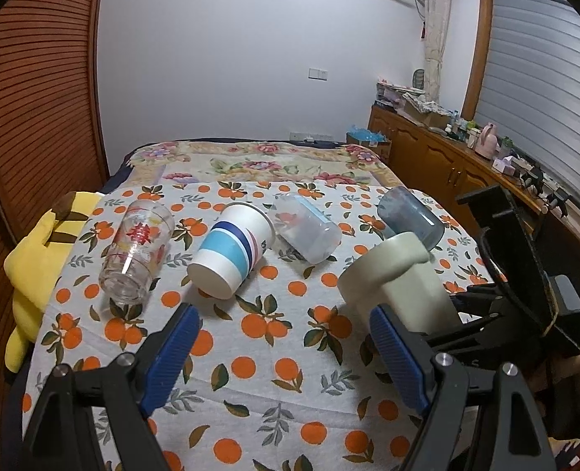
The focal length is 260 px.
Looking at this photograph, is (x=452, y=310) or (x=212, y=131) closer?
(x=452, y=310)

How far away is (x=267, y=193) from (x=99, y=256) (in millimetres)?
280

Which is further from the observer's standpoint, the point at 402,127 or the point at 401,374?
the point at 402,127

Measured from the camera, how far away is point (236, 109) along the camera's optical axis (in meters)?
1.93

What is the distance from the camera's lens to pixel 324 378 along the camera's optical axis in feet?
0.65

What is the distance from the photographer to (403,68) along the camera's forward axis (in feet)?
6.41

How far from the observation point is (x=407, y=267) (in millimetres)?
183

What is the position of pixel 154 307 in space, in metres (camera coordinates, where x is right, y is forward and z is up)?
(-0.136, 0.224, -0.072)

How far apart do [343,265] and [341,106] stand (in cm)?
223.2

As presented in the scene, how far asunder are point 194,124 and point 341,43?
1.46 meters

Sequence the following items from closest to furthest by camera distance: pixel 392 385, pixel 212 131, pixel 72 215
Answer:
pixel 392 385, pixel 72 215, pixel 212 131

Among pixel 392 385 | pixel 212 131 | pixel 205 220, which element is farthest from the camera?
pixel 212 131

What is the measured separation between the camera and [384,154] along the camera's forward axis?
195.6 centimetres

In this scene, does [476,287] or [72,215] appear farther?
[72,215]

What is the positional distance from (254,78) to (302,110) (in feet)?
1.71

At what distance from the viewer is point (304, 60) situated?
1.78 meters

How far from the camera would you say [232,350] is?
0.676ft

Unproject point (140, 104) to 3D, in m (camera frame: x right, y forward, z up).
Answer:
(-1.230, 1.653, 1.096)

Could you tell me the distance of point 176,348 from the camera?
8.8cm

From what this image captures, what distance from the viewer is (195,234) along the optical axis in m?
0.32

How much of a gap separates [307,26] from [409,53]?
42.13 inches

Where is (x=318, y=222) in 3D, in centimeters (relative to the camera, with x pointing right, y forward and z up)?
(3.2, 28.6, 1.4)

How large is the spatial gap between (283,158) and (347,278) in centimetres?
114.0
